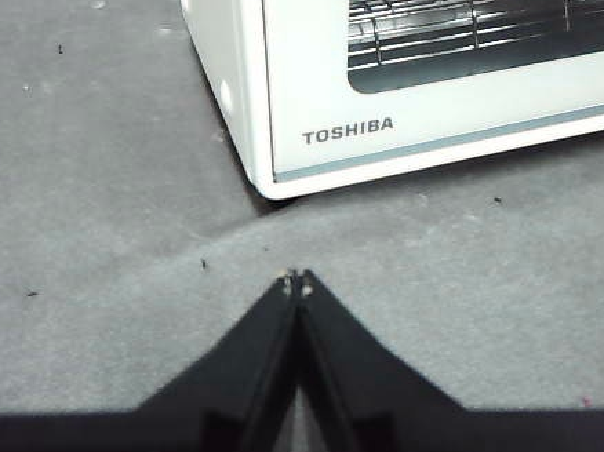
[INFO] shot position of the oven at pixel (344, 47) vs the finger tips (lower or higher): Higher.
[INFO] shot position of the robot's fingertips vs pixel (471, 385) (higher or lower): Higher.
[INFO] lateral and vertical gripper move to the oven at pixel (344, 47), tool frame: Right: 0.017 meters, up: 0.029 meters.
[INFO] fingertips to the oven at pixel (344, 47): 0.142 meters.
